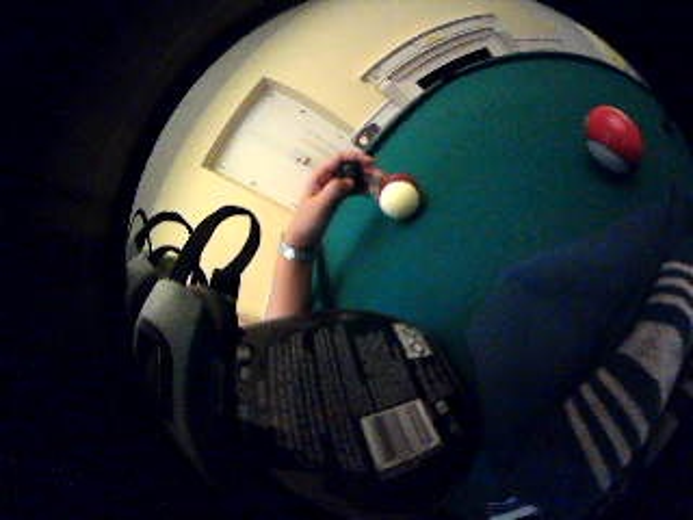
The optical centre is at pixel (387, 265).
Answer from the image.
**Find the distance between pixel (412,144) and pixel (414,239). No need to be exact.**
28 cm.

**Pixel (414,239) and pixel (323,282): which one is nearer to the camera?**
Pixel (414,239).

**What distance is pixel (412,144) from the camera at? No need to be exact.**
32 cm.

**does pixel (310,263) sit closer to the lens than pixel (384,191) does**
Nope.

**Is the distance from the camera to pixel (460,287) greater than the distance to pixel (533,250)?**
Yep.

